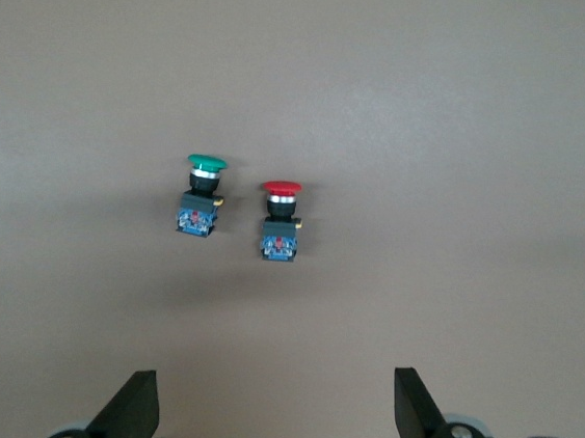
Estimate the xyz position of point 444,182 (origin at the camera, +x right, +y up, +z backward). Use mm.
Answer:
(157, 38, -412)

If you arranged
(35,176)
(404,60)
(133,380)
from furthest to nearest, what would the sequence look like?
(35,176)
(404,60)
(133,380)

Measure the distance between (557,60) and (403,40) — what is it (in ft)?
0.503

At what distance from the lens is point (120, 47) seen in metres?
0.401

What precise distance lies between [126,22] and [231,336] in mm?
340

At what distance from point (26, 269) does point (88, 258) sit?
7.1 cm

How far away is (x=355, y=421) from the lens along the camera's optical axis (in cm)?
45.8

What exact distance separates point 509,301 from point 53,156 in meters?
0.509

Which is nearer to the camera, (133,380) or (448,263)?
(133,380)

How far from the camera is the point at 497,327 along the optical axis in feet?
1.427

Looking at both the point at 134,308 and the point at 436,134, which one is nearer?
the point at 436,134

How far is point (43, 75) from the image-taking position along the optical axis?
40.8 cm

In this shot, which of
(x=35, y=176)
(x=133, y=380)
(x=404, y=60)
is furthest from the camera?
(x=35, y=176)

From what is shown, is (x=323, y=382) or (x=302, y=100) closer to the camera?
(x=302, y=100)

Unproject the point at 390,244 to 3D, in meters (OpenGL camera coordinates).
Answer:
(0.104, -0.027, -0.425)

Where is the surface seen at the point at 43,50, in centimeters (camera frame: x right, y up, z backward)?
(-24.6, 16.7, -40.4)

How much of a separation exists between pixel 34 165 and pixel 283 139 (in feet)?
0.853

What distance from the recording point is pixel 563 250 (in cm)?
41.9

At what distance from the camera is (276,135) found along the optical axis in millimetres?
411

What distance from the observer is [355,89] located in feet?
1.315

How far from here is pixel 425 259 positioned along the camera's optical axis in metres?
0.426

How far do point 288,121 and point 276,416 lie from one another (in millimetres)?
332

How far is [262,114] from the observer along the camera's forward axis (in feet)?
1.339
